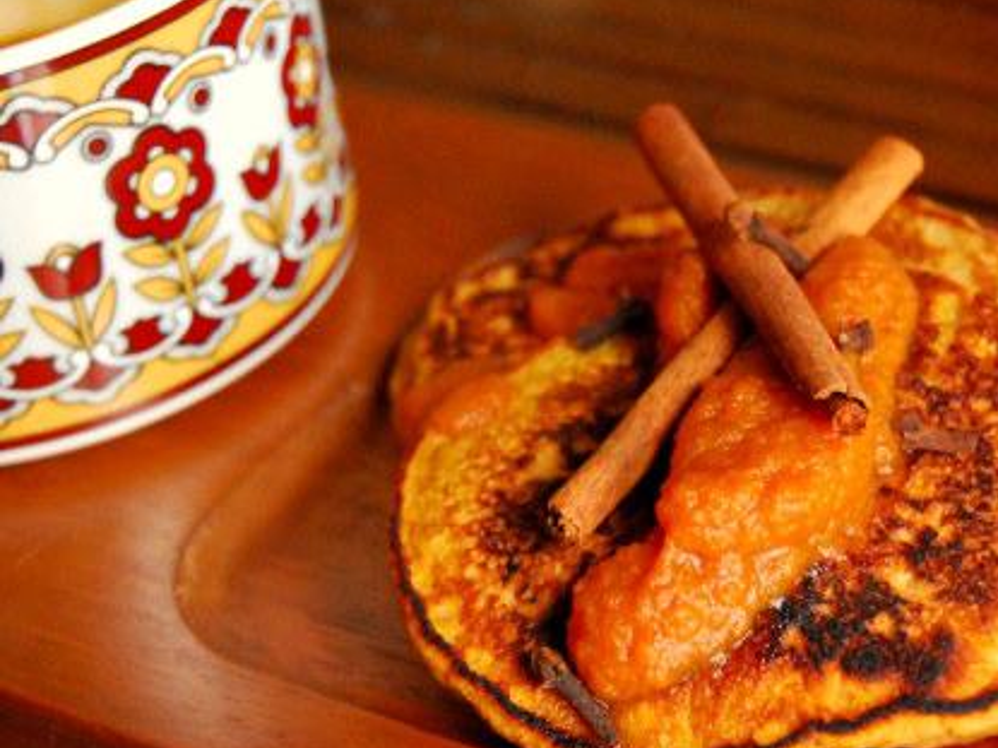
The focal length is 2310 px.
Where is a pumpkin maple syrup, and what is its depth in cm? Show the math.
Position in the image: (751, 494)
Edge pixels: (602, 696), (905, 272)
Size in the image = √((905 − 602)² + (696 − 272)²) = 521 px
Actual size ≈ 7.4 cm
Distance = focal length × actual size / size in the image = 2310 × 7.4 / 521 = 32.8 cm
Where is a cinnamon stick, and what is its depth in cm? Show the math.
Position in the image: (717, 345)
Edge pixels: (554, 527), (900, 143)
Size in the image = √((900 − 554)² + (527 − 143)²) = 517 px
Actual size ≈ 8.0 cm
Distance = focal length × actual size / size in the image = 2310 × 8.0 / 517 = 35.7 cm
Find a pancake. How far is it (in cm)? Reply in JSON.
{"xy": [852, 616], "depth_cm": 32.9}
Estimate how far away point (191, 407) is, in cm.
39.7
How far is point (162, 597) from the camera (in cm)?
35.9
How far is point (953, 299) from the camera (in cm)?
37.2
